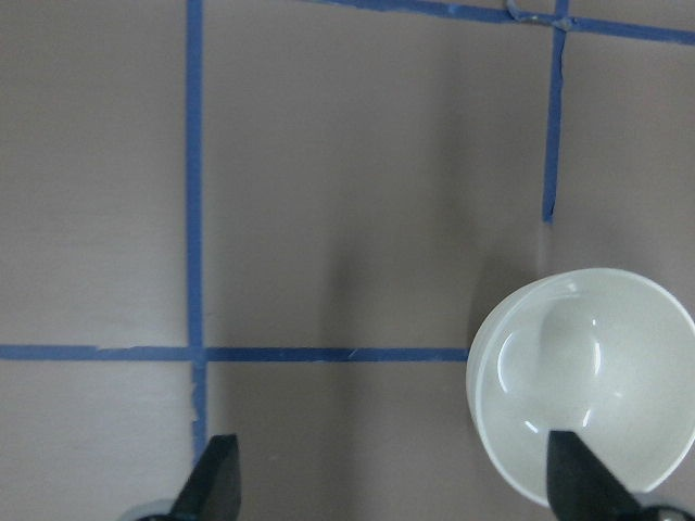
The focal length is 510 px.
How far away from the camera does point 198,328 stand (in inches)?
13.69

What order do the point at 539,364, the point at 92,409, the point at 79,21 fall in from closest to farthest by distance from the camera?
the point at 79,21 < the point at 92,409 < the point at 539,364

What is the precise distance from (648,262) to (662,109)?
0.371 feet

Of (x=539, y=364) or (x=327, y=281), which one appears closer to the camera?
(x=327, y=281)

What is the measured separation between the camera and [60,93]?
0.317 meters

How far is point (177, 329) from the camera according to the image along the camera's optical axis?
0.346 metres

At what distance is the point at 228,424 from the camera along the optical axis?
35.8 centimetres

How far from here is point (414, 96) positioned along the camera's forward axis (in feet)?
1.135

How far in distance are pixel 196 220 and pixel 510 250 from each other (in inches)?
8.74

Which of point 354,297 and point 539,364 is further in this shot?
point 539,364

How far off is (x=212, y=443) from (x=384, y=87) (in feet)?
0.900

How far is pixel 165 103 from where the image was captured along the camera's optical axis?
1.069ft

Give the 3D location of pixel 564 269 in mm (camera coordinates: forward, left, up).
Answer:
(376, -154, -8)

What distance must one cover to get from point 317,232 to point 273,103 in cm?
9.0

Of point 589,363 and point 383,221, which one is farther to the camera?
point 589,363

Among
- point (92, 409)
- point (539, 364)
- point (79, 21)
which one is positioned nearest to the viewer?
point (79, 21)

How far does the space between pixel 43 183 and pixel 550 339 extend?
0.364 metres

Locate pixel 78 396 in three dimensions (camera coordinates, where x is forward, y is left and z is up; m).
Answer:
(0.343, 0.188, -0.093)

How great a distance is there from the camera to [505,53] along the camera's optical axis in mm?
350

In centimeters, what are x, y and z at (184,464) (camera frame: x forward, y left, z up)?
(35.8, 12.2, -14.5)

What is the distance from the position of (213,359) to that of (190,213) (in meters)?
0.102

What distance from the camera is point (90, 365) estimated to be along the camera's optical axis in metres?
0.341

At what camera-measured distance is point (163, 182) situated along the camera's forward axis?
332 millimetres
